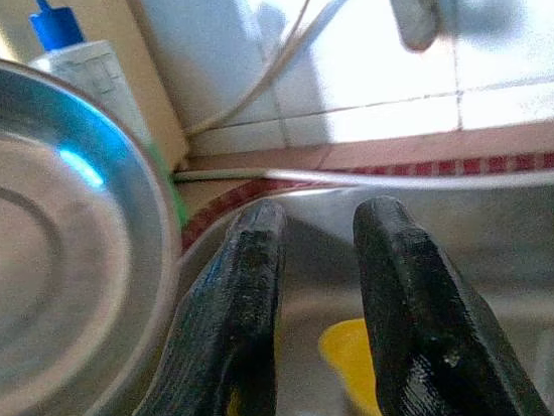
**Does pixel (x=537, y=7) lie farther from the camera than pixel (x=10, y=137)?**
Yes.

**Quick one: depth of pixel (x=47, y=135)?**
It's about 18.6 centimeters away.

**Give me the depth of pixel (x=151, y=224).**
Around 17.6 centimeters.

